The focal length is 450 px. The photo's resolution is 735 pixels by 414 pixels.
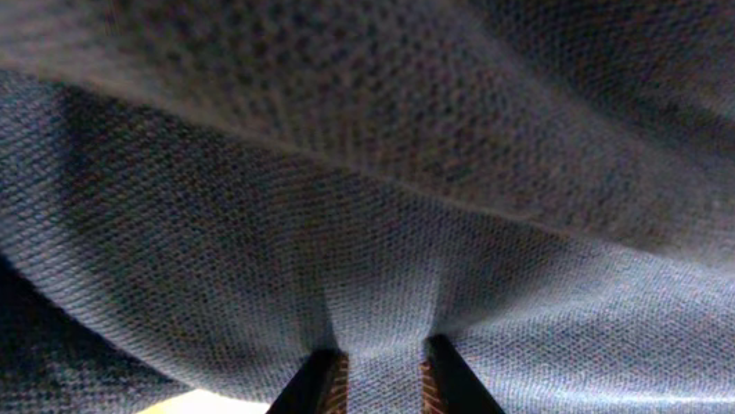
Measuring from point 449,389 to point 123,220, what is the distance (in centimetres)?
6.2

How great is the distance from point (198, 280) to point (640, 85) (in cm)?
8.5

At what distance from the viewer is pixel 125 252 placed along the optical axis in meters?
0.080

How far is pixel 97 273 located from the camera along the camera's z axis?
0.268ft

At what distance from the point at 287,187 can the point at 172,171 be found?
1.9cm

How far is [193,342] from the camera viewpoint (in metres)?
0.089

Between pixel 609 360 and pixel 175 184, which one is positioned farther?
pixel 609 360

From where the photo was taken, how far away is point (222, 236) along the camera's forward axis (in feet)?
0.262

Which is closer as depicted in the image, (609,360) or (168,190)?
(168,190)

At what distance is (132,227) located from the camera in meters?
0.078

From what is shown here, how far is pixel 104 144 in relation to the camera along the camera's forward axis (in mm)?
74

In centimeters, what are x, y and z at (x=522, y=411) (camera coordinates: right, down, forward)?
(3.8, 5.1, 11.1)

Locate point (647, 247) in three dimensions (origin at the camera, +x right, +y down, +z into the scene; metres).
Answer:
(0.052, 0.007, 0.082)

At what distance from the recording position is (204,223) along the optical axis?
0.079 m

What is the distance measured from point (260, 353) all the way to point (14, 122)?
5.9 cm

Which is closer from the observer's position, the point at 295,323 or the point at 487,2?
the point at 487,2

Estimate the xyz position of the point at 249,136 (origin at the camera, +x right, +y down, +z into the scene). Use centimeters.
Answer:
(-1.6, -0.9, 6.0)

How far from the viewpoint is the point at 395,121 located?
63 millimetres

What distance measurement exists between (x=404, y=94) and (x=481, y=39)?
1.5cm

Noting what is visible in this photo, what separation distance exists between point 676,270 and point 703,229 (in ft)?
0.060

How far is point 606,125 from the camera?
7.5 cm
